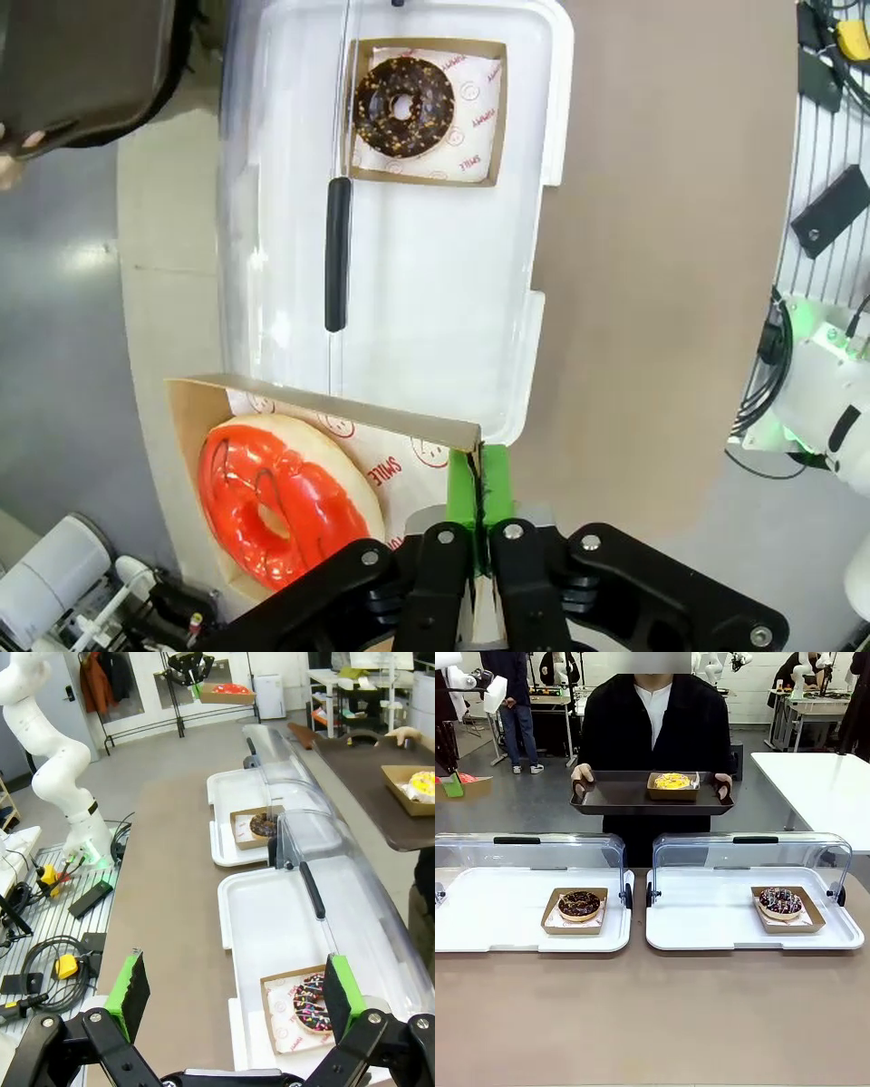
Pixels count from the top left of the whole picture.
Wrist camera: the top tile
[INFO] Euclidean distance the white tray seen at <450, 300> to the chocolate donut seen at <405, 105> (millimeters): 192
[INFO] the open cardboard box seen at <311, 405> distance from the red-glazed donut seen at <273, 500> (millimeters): 40
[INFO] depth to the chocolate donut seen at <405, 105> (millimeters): 408
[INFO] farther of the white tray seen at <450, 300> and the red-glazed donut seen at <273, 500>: white tray
